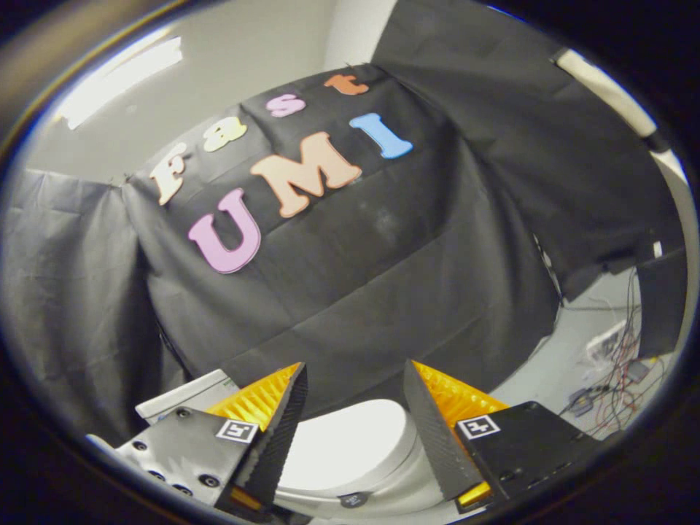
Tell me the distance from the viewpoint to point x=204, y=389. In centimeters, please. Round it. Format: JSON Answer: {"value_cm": 43}
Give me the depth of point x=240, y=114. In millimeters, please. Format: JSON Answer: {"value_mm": 861}
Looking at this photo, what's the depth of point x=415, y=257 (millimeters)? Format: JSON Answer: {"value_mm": 791}
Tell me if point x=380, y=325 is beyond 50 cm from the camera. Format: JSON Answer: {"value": true}
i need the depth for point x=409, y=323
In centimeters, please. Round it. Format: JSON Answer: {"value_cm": 73}
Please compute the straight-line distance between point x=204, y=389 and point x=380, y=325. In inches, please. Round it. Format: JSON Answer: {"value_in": 22}
